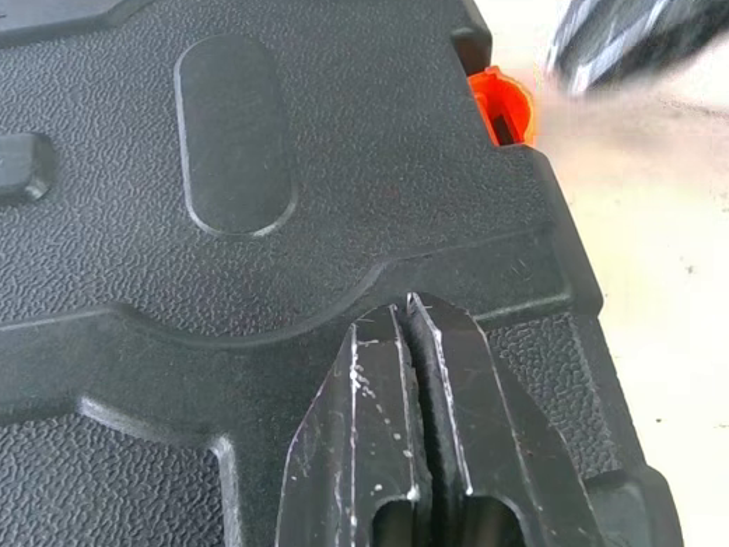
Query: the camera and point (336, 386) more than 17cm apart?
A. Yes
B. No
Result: B. No
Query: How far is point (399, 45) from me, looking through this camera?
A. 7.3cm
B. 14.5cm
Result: B. 14.5cm
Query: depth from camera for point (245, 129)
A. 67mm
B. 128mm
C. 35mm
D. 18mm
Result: B. 128mm
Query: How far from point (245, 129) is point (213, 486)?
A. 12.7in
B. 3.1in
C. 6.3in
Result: B. 3.1in
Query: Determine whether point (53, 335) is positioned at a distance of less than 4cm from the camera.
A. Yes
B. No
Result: B. No
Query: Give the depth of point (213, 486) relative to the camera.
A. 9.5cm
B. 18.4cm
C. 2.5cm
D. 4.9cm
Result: A. 9.5cm
